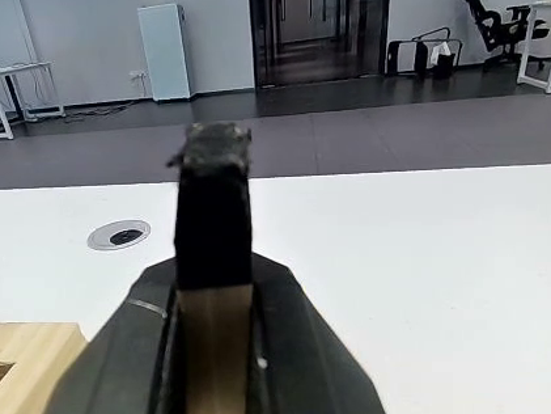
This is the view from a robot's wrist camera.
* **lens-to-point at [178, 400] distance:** 5.7 cm
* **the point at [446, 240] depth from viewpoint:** 32.2 cm
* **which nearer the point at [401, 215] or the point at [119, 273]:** the point at [119, 273]
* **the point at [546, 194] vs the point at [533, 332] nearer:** the point at [533, 332]
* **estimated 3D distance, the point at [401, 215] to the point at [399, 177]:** 9.5 cm
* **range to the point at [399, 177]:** 44.5 cm
